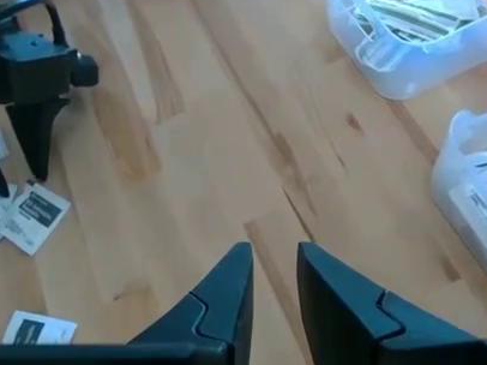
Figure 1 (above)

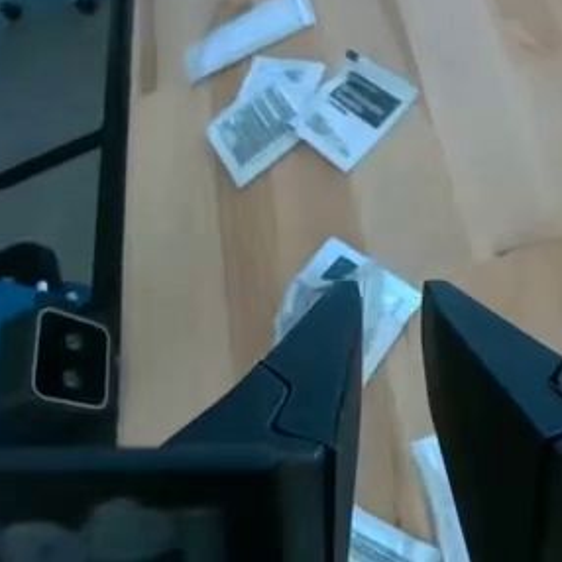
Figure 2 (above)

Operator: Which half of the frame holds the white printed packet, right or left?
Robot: Right
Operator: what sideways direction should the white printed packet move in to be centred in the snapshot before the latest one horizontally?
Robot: Right
